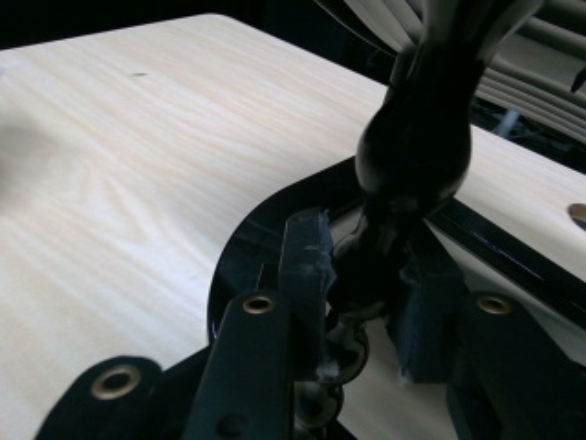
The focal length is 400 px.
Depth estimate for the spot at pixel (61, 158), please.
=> about 301 mm
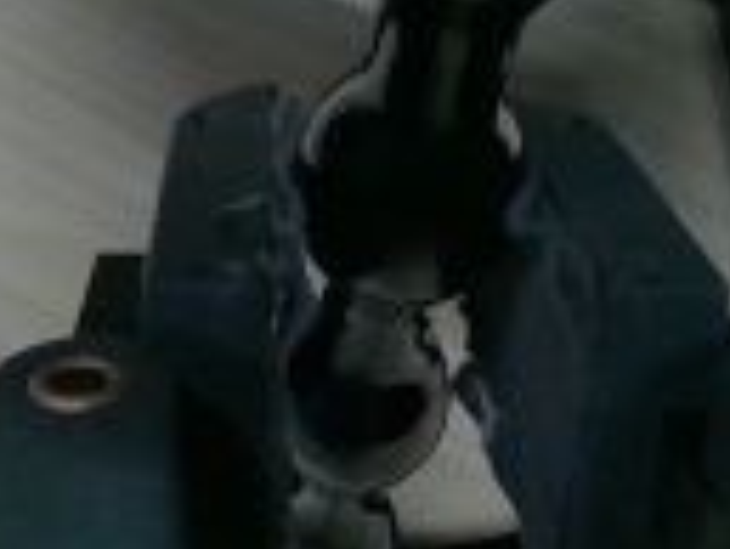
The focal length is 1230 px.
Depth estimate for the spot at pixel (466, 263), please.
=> about 96 mm
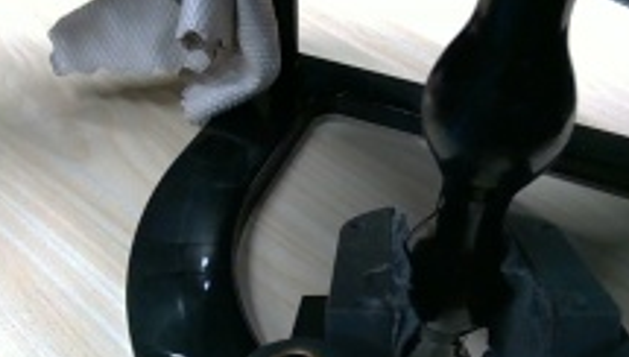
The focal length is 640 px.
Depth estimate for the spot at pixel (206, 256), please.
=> about 254 mm
